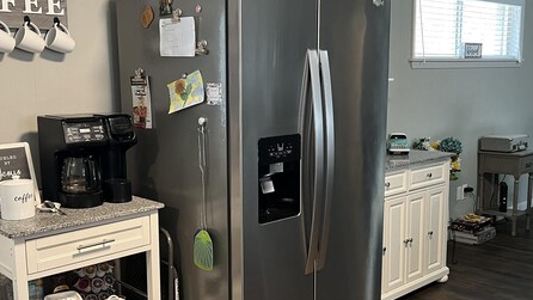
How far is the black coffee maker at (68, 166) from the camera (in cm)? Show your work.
Edge pixels: (72, 115), (72, 207)
Real span ≈ 34.9 cm
Span in pixels = 207 - 115 = 92 px
Focal length ≈ 580 px
Distance = focal length · real span / span in pixels = 580 · 34.9 / 92 = 220.0 cm
